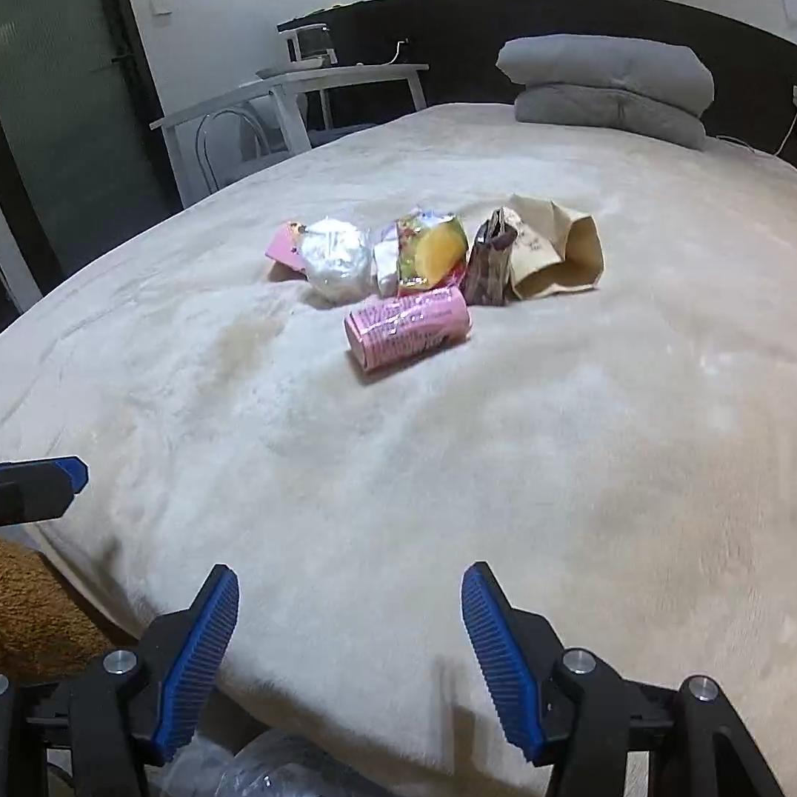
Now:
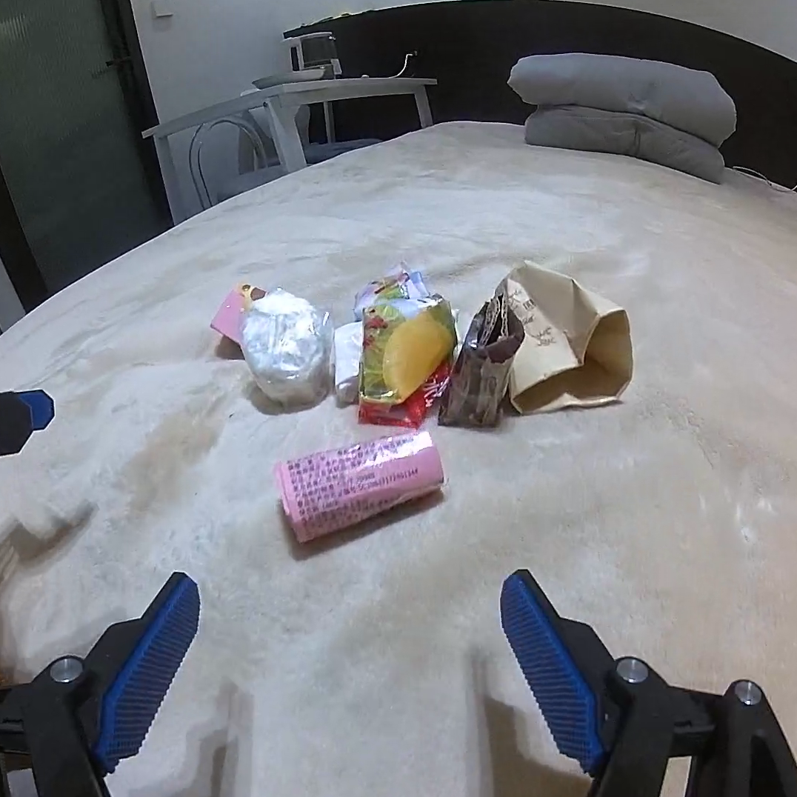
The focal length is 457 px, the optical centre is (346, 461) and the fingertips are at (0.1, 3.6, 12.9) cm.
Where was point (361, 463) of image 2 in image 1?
[411, 307]
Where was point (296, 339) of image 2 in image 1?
[346, 249]
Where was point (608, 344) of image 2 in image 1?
[582, 245]
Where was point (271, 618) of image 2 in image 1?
[347, 427]
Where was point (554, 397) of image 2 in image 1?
[545, 287]
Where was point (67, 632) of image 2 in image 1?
[155, 485]
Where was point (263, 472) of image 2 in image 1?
[328, 339]
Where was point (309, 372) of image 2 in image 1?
[357, 273]
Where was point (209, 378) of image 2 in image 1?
[269, 292]
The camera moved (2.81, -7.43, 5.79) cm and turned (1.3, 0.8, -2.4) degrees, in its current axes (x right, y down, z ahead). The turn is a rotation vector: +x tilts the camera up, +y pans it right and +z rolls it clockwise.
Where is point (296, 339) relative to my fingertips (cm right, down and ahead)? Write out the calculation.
Same point in image 1: (346, 249)
Lens distortion: too large to triangulate
Estimated depth ≈ 23.3 cm
Right of the camera ≈ -2.6 cm
Down from the camera ≈ -6.4 cm
From the fingertips = (right, down, depth) - fingertips = (-2.6, -6.4, 23.3) - (0.1, 3.6, 12.9) = (-2.7, -10.0, 10.4) cm
Between the fingers? no
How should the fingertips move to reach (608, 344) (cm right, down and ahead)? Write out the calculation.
Same point in image 1: (582, 245)
Lens distortion: too large to triangulate
Estimated depth ≈ 19.8 cm
Right of the camera ≈ 13.3 cm
Down from the camera ≈ -5.9 cm
From the fingertips = (right, down, depth) - fingertips = (13.3, -5.9, 19.8) - (0.1, 3.6, 12.9) = (13.2, -9.5, 6.9) cm
Between the fingers? no
